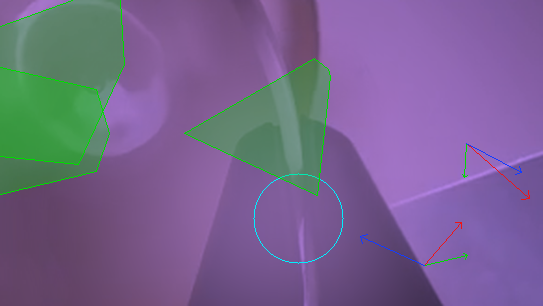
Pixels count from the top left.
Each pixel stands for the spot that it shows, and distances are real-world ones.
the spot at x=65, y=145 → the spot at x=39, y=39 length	3 cm
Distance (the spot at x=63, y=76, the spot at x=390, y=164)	11 cm
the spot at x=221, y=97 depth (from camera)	17 cm
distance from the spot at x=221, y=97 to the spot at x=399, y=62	7 cm
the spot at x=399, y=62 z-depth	21 cm
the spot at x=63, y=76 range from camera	19 cm
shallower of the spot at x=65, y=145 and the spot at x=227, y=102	The spot at x=227, y=102
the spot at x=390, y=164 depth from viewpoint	22 cm
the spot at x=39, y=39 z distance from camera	19 cm
